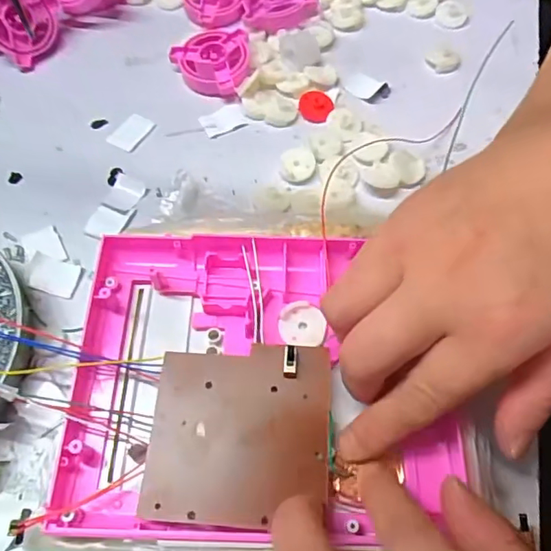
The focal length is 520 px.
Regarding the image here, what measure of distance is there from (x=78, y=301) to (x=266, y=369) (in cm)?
12.6

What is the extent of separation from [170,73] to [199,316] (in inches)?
8.15

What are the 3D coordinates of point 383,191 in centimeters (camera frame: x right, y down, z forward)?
(6.6, -5.1, 31.9)

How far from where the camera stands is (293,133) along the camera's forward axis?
34.7 cm

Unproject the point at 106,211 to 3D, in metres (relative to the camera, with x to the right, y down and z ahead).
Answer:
(-0.101, -0.038, 0.314)

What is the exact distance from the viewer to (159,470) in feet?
0.687

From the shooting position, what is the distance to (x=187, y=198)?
31.0 cm

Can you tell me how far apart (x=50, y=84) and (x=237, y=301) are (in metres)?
0.233

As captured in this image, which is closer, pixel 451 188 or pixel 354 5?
pixel 451 188

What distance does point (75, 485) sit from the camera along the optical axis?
0.213m

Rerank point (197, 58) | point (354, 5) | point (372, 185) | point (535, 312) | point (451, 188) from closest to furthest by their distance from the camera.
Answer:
1. point (535, 312)
2. point (451, 188)
3. point (372, 185)
4. point (197, 58)
5. point (354, 5)

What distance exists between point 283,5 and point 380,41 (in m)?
0.076

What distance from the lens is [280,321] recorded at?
250mm

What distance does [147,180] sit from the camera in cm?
32.9

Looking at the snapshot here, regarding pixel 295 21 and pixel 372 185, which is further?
pixel 295 21

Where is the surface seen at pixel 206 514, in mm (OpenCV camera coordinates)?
(-26, 91, 200)

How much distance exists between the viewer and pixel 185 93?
366 mm

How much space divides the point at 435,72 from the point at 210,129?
163mm

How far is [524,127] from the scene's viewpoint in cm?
20.2

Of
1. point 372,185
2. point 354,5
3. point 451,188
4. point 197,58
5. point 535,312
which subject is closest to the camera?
point 535,312

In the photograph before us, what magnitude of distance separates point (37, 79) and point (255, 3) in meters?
0.167

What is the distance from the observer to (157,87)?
14.41 inches

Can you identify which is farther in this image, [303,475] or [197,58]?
[197,58]
